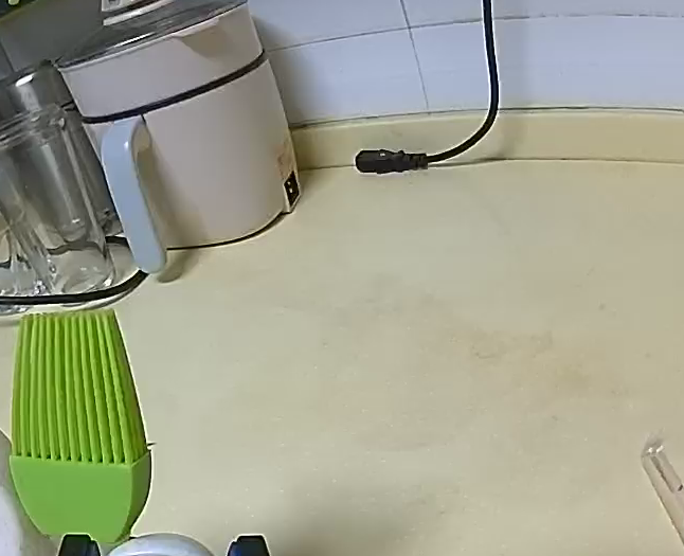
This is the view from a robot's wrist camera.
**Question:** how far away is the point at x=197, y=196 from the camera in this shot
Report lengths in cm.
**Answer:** ~50.6 cm

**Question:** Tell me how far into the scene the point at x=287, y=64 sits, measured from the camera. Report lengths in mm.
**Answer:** ~599 mm

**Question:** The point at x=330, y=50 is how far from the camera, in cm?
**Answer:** ~58.0 cm

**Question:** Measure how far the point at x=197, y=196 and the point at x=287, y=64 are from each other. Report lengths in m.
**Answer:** ~0.180 m

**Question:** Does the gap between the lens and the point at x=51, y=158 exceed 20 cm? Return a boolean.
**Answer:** True

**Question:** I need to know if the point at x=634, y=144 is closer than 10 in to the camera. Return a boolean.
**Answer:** False

